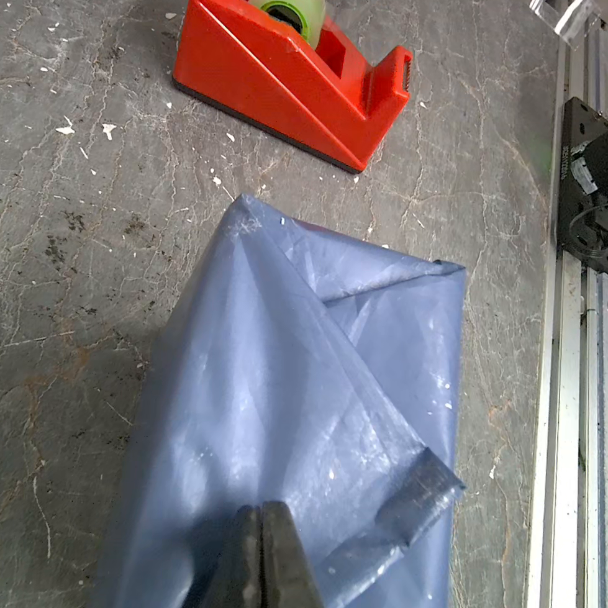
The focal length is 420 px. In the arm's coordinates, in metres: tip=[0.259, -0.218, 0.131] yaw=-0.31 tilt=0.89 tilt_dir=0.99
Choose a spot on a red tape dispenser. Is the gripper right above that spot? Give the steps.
Red tape dispenser: at (267, 60)
Where the gripper would land: (181, 502)
Gap right in the image ~ 0.031 m
Gap up in the image ~ 0.230 m
Image right, in the arm's axes = (cos(yaw), sin(yaw)) = (cos(-0.31), sin(-0.31)) = (0.952, -0.305)
Image up, in the arm's axes = (-sin(yaw), cos(yaw)) = (0.305, 0.952)
Move = gap right * image right + gap up * image up = 0.031 * (0.952, -0.305) + 0.230 * (0.305, 0.952) = (0.100, 0.210) m
New position = tip + move = (0.259, -0.218) + (0.100, 0.210) = (0.359, -0.008) m
Length of the move = sqrt(0.100**2 + 0.210**2) = 0.233 m
Lined up (within 0.02 m)? 0.233 >= 0.02, so no
